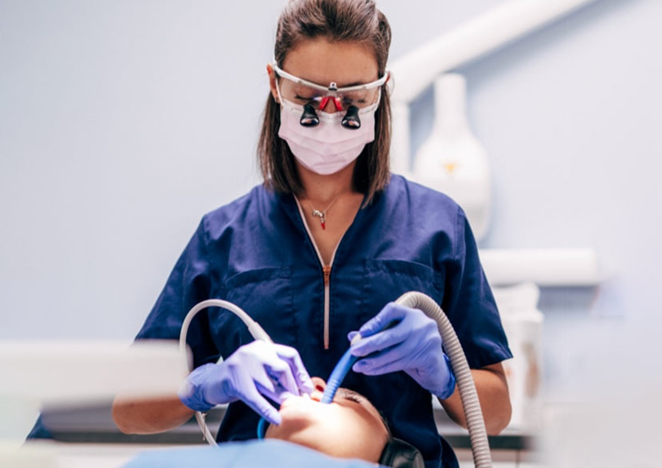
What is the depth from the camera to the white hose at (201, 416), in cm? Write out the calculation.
Opposite edges: (258, 323), (200, 432)
True size parallel to the image plane: about 21.8 cm
Apparent size = sqrt((258 - 200)^2 + (432 - 323)^2) = 123 px
Focal length: about 740 px
Depth = focal length * true size / apparent size = 740 * 21.8 / 123 = 131.2 cm
